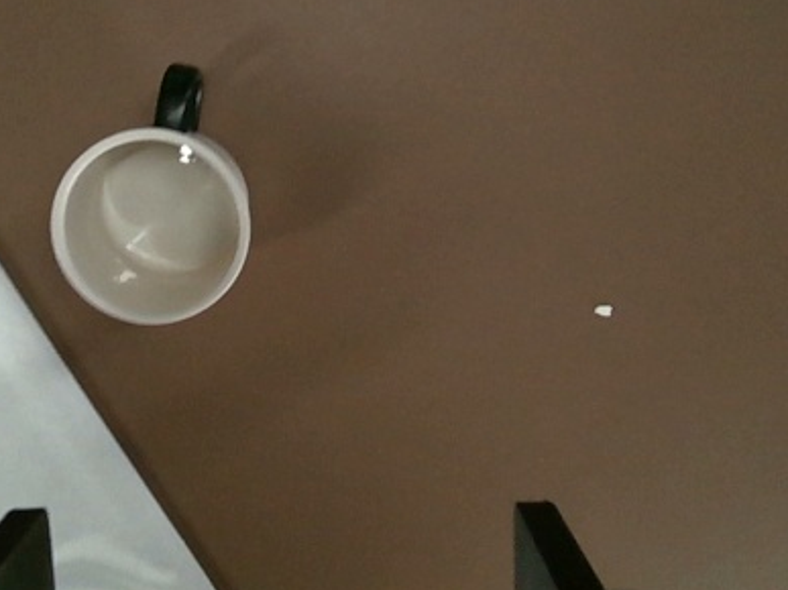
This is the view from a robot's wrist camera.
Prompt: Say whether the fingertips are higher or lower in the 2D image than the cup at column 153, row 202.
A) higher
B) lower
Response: B

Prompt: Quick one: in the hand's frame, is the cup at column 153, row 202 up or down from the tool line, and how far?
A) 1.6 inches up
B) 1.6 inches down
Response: A

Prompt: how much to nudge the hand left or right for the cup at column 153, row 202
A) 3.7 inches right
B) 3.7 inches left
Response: B

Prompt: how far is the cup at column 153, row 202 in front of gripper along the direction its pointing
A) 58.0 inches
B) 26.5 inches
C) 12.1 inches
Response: C

